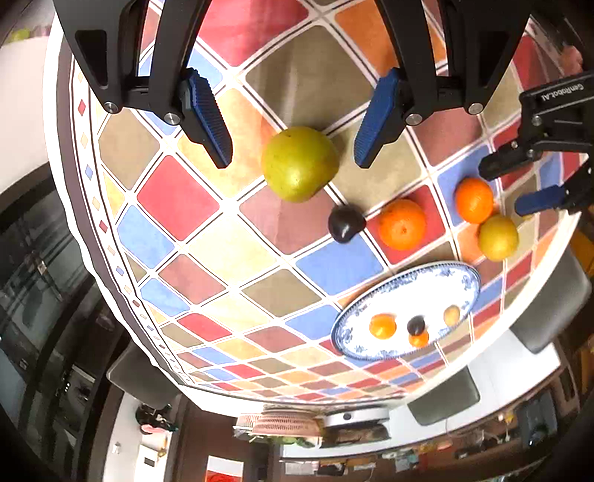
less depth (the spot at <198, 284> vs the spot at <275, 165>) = the spot at <275, 165>
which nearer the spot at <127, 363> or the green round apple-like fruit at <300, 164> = the green round apple-like fruit at <300, 164>
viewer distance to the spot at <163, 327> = 316 millimetres
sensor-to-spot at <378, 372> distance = 384 millimetres
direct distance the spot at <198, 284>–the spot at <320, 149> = 207 millimetres
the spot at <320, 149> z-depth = 125 millimetres
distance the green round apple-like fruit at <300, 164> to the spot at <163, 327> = 360 millimetres
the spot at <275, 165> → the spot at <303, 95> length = 60 millimetres
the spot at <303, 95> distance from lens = 140 millimetres
